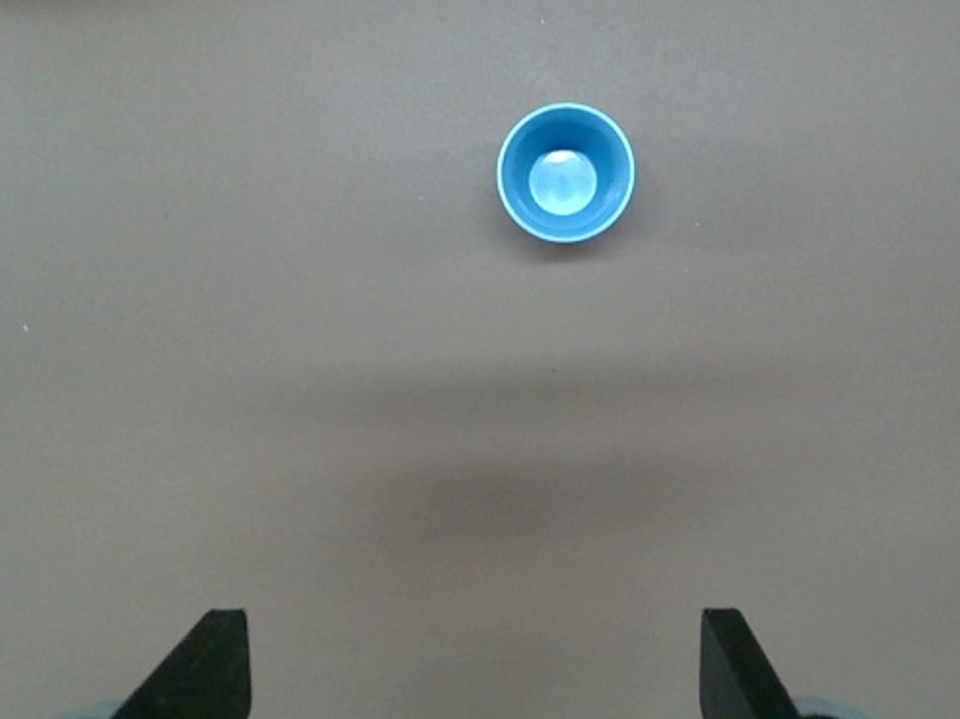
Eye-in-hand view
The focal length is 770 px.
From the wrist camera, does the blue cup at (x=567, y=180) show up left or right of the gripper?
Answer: right
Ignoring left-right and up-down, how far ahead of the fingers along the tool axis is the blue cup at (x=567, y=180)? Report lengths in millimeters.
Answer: approx. 385 millimeters
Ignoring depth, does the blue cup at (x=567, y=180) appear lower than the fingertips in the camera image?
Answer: no
